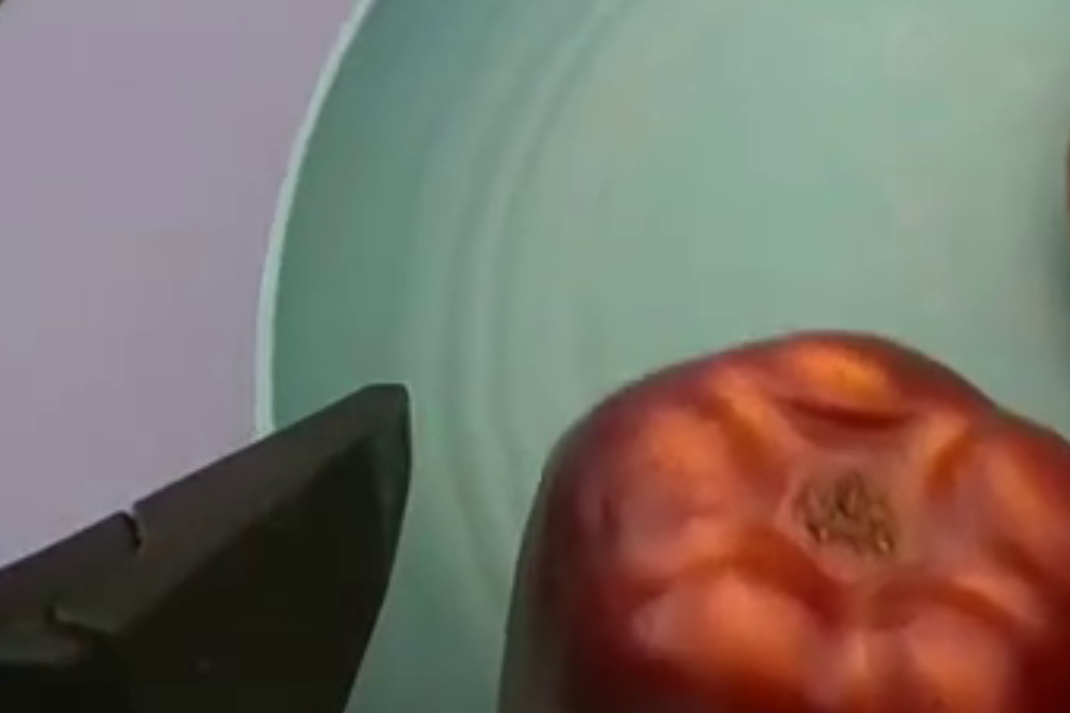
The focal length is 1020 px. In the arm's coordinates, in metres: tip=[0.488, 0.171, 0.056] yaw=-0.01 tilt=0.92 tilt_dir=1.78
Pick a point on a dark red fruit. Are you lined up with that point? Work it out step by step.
Dark red fruit: pixel (818, 575)
Where the gripper would land if lowered straight down: (806, 521)
Gap right in the image: about 0.009 m
Gap up in the image: about -0.023 m
Image right, in the arm's axes = (cos(yaw), sin(yaw)) = (cos(-0.01), sin(-0.01)) = (1.000, -0.010)
Image up, in the arm's axes = (-sin(yaw), cos(yaw)) = (0.010, 1.000)
Move = gap right * image right + gap up * image up = 0.009 * (1.000, -0.010) + (-0.023) * (0.010, 1.000) = (0.009, -0.023) m
New position = tip + move = (0.488, 0.171) + (0.009, -0.023) = (0.497, 0.148) m
Distance to move = sqrt(0.009^2 + (-0.023)^2) = 0.025 m
Lined up (within 0.02 m)? 0.025 >= 0.02, so no
